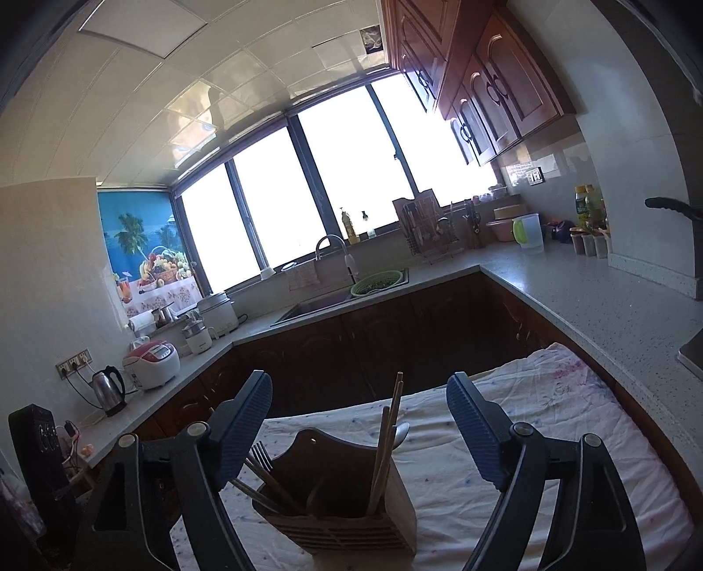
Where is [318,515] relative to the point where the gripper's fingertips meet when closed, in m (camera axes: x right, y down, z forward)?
(-0.038, 0.165, 0.065)

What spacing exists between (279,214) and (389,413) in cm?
204.8

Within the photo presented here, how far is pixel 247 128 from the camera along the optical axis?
5.804 ft

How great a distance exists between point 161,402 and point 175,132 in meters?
1.707

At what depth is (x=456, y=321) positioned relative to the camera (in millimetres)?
1215

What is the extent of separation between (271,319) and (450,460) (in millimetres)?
1548

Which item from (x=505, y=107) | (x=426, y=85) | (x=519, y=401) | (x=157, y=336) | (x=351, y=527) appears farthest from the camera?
(x=157, y=336)

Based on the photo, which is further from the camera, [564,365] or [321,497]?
[564,365]

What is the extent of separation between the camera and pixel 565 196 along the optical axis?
36.21 inches

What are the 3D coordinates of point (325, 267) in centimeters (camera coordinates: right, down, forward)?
(-21.1, -23.1, 181.0)

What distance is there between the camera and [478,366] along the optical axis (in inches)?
49.56

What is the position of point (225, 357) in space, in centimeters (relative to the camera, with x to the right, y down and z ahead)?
(-75.1, 32.0, 139.2)

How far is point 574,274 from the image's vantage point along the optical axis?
0.603 m

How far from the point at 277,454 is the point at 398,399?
16.30 inches

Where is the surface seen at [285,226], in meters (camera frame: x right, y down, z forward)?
(-0.559, -0.587, 2.008)

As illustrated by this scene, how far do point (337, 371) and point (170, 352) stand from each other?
887 millimetres

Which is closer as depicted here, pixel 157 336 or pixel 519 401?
pixel 519 401

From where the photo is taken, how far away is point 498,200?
1.501 metres

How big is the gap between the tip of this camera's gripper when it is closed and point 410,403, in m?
0.411

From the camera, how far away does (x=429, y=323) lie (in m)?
1.244

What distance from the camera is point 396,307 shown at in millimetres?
1255

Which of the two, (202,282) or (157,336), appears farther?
(202,282)

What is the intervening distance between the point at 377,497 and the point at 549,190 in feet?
4.976

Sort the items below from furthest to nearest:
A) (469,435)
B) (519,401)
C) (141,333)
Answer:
1. (141,333)
2. (519,401)
3. (469,435)

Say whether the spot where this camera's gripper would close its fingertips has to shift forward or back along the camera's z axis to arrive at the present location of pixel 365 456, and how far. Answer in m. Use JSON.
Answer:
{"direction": "forward", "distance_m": 0.105}

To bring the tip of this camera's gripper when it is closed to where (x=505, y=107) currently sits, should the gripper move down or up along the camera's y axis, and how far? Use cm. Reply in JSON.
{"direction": "up", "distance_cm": 75.1}

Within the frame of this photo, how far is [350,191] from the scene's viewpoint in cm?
184.3
